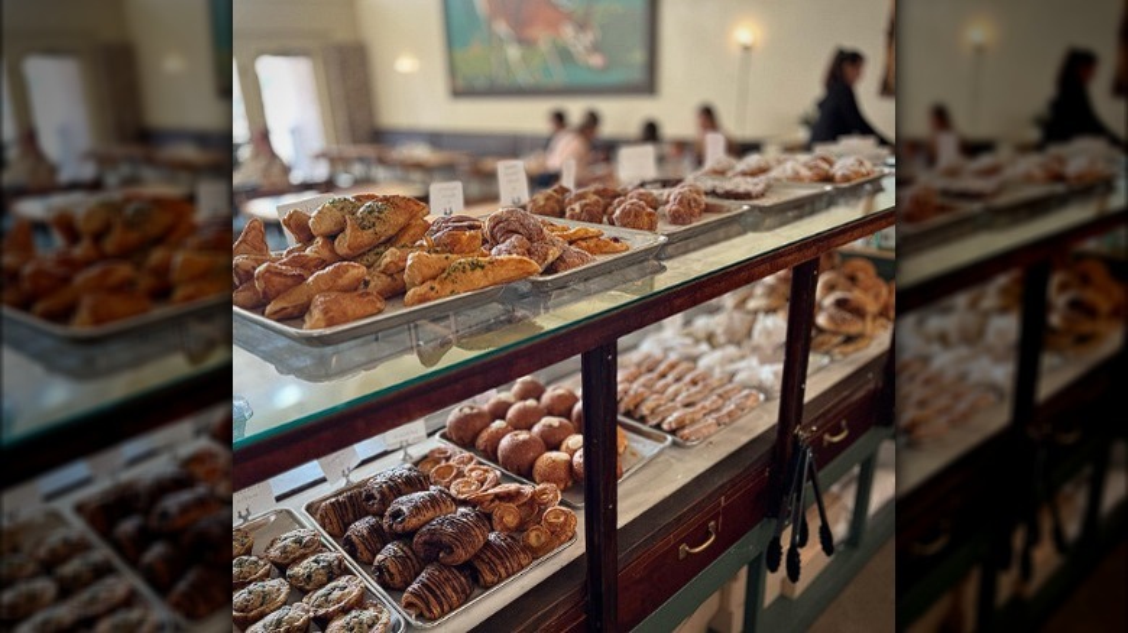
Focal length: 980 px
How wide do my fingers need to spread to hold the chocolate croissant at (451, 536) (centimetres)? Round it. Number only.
8
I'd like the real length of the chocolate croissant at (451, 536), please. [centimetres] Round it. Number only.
13
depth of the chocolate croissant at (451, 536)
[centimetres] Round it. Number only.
157
